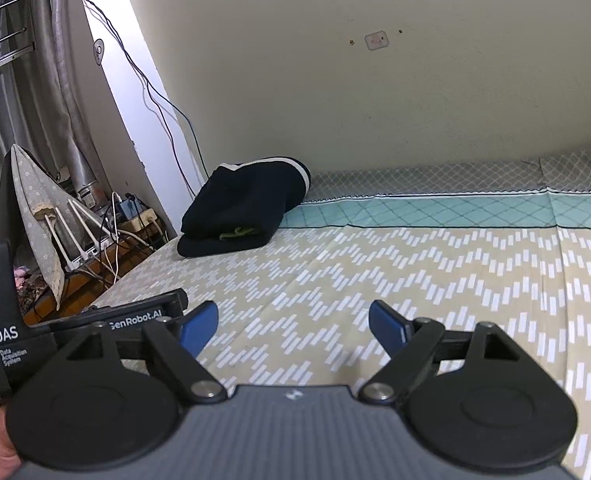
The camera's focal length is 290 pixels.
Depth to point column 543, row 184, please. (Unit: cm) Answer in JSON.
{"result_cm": 22.5}

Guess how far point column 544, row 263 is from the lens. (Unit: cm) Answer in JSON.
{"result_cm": 14.3}

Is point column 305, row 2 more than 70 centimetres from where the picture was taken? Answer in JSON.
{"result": false}

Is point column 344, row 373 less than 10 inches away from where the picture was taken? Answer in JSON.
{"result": true}

